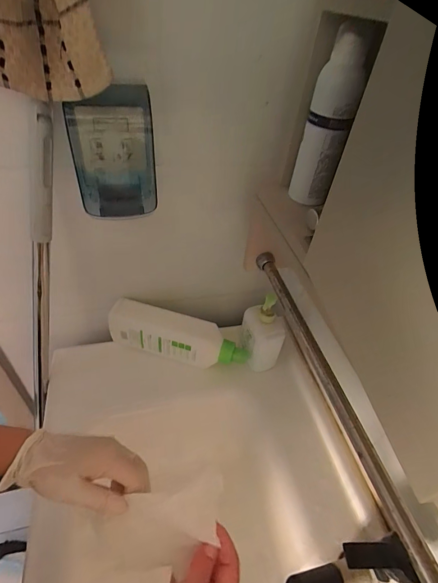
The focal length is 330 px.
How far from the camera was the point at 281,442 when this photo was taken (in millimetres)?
616

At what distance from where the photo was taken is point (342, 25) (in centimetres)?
30.7

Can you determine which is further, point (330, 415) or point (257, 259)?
point (330, 415)

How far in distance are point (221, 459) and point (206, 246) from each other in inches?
16.95

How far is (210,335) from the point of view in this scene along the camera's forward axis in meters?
0.62

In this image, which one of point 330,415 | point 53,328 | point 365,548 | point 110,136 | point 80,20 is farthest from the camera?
point 53,328

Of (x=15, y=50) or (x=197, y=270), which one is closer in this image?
(x=15, y=50)

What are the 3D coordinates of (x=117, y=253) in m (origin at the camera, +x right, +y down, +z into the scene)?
(-0.212, -0.080, 0.686)

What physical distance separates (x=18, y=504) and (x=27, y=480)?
126.1 cm

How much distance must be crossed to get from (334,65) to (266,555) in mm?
716

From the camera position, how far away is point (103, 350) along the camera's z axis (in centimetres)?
67.7

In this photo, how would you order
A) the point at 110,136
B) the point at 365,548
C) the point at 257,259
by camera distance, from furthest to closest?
1. the point at 257,259
2. the point at 110,136
3. the point at 365,548

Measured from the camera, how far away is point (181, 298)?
75.7 centimetres

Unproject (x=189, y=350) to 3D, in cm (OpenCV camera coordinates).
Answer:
(-5.5, 11.2, 62.5)

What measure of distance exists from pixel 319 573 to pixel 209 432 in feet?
1.07

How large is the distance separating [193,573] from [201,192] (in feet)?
1.79

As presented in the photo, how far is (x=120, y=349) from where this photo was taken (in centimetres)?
67.5

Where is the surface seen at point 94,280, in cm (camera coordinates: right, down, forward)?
(-27.0, -2.5, 71.3)

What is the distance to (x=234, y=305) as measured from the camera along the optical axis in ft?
2.52

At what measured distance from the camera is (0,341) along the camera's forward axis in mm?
674

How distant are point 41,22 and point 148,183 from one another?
205 millimetres

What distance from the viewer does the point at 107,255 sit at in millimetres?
688

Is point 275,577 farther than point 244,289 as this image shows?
No
